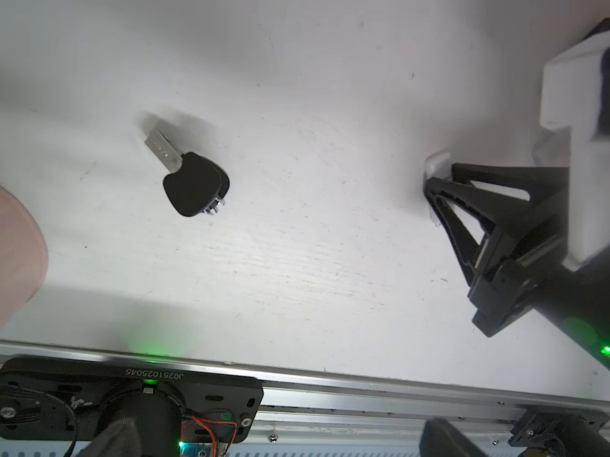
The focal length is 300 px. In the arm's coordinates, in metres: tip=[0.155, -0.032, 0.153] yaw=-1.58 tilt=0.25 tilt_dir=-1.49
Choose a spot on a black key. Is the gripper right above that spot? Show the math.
Black key: pixel (194, 186)
Where the gripper would land: (235, 251)
Error right in the picture ≈ -0.022 m
Error up in the picture ≈ 0.052 m
Picture right, in the arm's axes = (cos(yaw), sin(yaw)) = (cos(-1.58), sin(-1.58)) = (-0.009, -1.000)
Picture up, in the arm's axes = (-sin(yaw), cos(yaw)) = (1.000, -0.009)
Move = error right × picture right + error up × picture up = -0.022 × (-0.009, -1.000) + 0.052 × (1.000, -0.009) = (0.052, 0.022) m
Goal = tip + move = (0.155, -0.032) + (0.052, 0.022) = (0.207, -0.010) m
Distance to move = √(0.052² + 0.022²) = 0.056 m
Lined up (within 0.02 m)? 0.056 ≥ 0.02, so no
